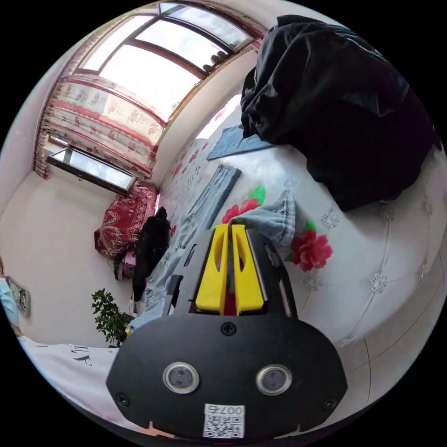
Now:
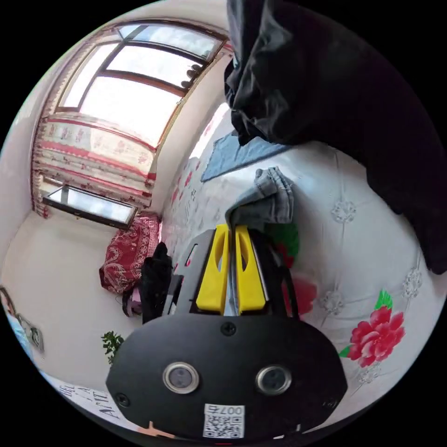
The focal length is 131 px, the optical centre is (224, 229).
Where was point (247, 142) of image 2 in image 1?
[249, 136]
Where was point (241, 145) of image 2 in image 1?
[244, 137]
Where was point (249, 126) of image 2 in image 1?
[252, 126]
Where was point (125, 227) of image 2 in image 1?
[124, 194]
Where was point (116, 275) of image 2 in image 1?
[112, 237]
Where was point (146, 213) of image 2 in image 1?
[146, 184]
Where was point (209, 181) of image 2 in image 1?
[214, 161]
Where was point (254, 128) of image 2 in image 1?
[255, 129]
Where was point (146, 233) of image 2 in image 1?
[144, 202]
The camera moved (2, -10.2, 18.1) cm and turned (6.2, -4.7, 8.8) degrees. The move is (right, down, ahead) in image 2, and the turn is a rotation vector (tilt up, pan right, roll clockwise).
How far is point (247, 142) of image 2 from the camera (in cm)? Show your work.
Match in image 1: (249, 136)
Lens distortion: too large to triangulate
Estimated depth: about 44.1 cm
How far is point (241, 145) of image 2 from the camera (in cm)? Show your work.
Match in image 1: (244, 137)
Lens distortion: too large to triangulate
Estimated depth: about 47.2 cm
